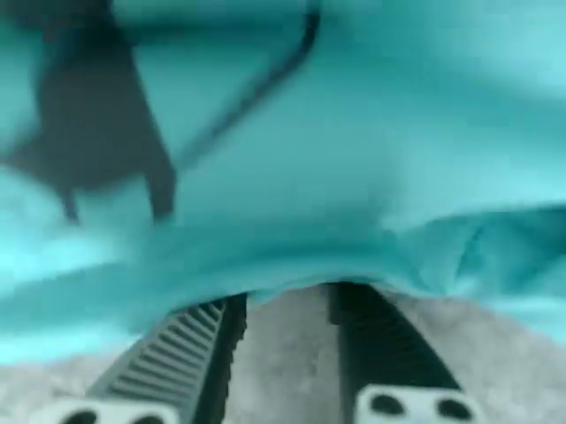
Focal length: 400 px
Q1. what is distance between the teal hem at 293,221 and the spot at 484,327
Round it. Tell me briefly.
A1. Roughly 3 in in a straight line.

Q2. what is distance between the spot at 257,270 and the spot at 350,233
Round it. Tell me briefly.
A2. Roughly 1 in in a straight line.

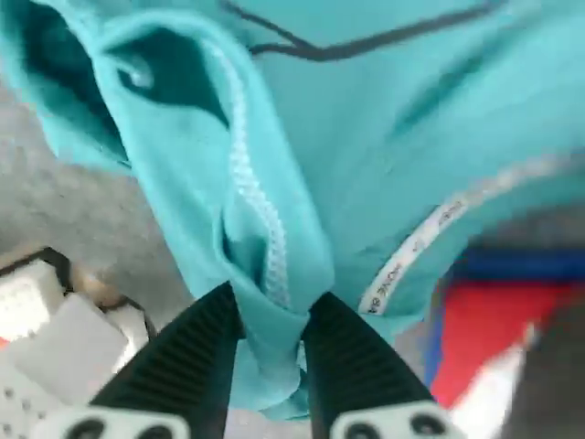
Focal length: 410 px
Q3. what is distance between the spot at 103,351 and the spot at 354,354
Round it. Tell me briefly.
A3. Roughly 7 in in a straight line.

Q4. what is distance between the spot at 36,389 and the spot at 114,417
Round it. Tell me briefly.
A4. Roughly 6 in in a straight line.

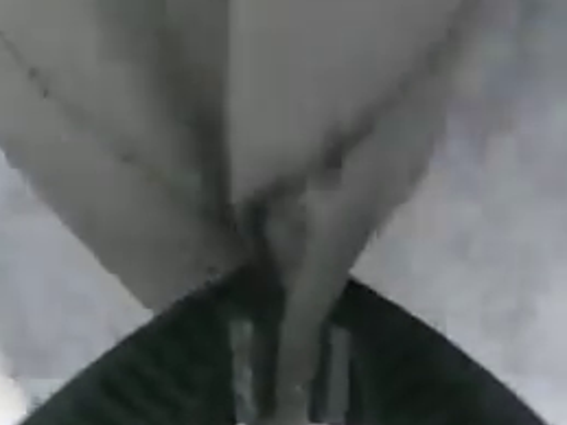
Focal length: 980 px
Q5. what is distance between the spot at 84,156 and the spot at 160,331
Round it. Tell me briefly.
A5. Roughly 2 in in a straight line.

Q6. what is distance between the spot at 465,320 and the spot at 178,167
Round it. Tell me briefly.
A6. Roughly 2 in in a straight line.

